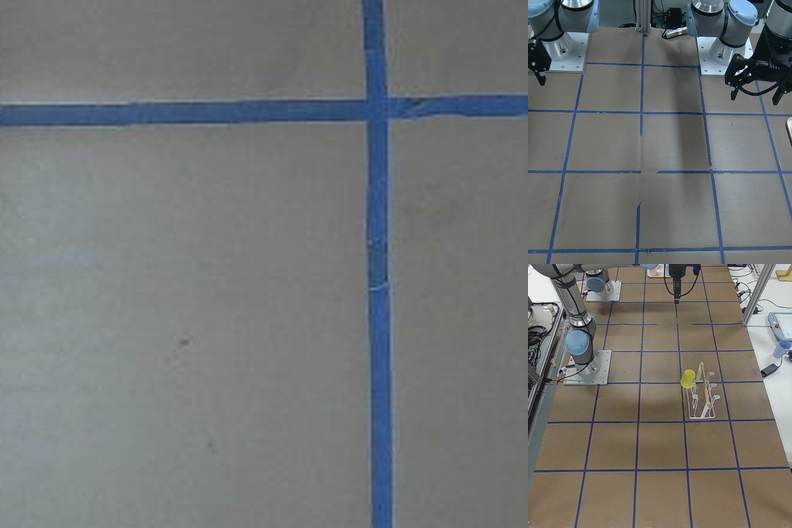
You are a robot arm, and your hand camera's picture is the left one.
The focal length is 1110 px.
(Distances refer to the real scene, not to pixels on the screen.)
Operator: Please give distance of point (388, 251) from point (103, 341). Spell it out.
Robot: fourteen centimetres
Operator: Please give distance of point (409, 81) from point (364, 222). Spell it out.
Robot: seven centimetres
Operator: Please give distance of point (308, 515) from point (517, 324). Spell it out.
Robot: fourteen centimetres
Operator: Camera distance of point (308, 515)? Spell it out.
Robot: fifty-five centimetres
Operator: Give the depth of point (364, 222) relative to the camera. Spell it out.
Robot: fifty-two centimetres
